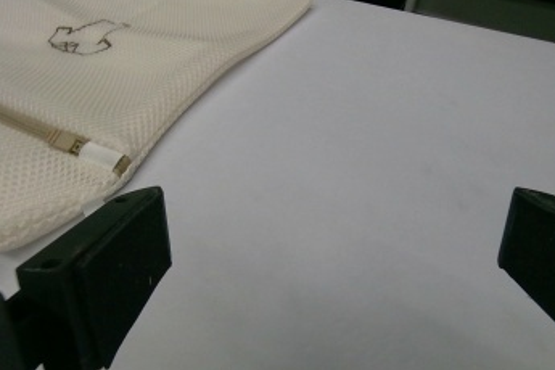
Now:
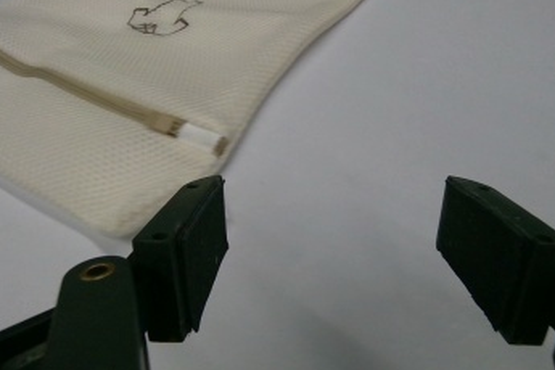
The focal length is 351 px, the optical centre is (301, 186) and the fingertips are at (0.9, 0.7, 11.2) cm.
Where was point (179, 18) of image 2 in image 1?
[103, 39]
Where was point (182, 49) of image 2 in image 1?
[100, 69]
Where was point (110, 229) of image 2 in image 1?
out of view
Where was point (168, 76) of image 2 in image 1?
[82, 95]
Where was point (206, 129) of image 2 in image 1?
[109, 148]
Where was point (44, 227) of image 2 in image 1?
out of view
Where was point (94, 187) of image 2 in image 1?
out of view
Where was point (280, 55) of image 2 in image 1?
[197, 79]
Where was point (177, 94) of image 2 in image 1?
[84, 113]
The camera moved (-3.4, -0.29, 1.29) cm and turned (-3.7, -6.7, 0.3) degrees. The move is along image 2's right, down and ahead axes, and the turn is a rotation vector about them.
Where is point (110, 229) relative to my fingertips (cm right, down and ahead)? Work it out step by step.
In image 1: out of view, so can't triangulate
Estimated depth: about 16.9 cm
Right of the camera = (x - centre x) * depth / focal length = (110 - 301) * 16.9 / 351 = -9.2 cm
Down from the camera = (y - centre y) * depth / focal length = (229 - 186) * 16.9 / 351 = 2.1 cm
From the fingertips = (right, down, depth) - fingertips = (-9.2, 2.1, 16.9) - (0.9, 0.7, 11.2) = (-10.1, 1.4, 5.7) cm
Between the fingers? no
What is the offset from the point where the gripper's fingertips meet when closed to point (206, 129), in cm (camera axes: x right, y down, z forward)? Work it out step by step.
In image 1: (109, 148)
Lens distortion: small
Without the rotation = (109, 148) rotated by (3.7, 6.7, -0.3) degrees = (158, 128)
Disparity in x = 158 - 206 = -48 px
Pixels from centre = 158 - 301 = -143 px
Depth = (focal length * move right - pixels from centre * move ahead) / disparity = (351 * (-3.4) - (-143) * 1.29) / (-48) = (-1193.4 - (-184.47)) / (-48) = -1008.93 / (-48) = 21.0 cm
Right of the camera = (x - centre x) * depth / focal length = (206 - 301) * 21.0 / 351 = -5.7 cm
Down from the camera = (y - centre y) * depth / focal length = (129 - 186) * 21.0 / 351 = -3.4 cm
From the fingertips = (right, down, depth) - fingertips = (-5.7, -3.4, 21.0) - (0.9, 0.7, 11.2) = (-6.6, -4.1, 9.8) cm
Between the fingers? no
